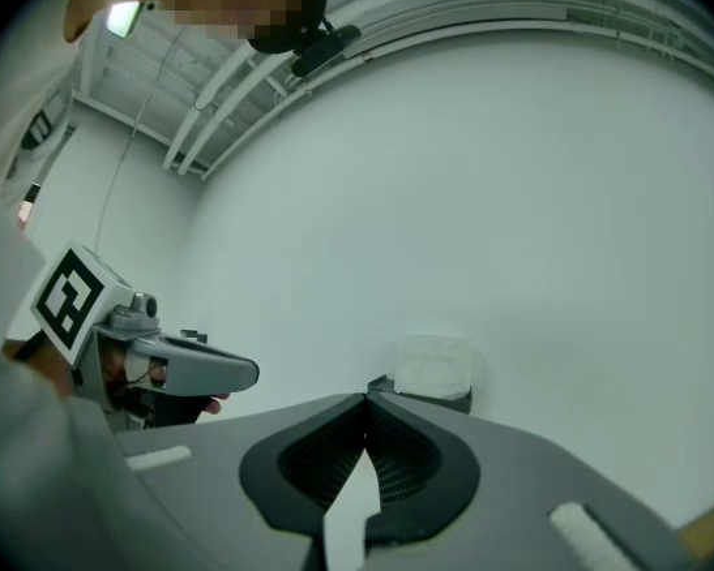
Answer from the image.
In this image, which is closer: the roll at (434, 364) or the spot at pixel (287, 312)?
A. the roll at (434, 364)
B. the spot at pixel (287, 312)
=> A
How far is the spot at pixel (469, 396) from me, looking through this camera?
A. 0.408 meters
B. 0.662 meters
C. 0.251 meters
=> C
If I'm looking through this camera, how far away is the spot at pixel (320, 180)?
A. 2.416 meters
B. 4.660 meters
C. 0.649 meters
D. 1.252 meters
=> C
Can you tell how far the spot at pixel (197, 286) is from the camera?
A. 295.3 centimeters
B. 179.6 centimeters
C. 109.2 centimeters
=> C
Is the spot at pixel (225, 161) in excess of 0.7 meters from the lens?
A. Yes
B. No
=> A
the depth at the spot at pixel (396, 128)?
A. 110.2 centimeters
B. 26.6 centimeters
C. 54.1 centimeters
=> C
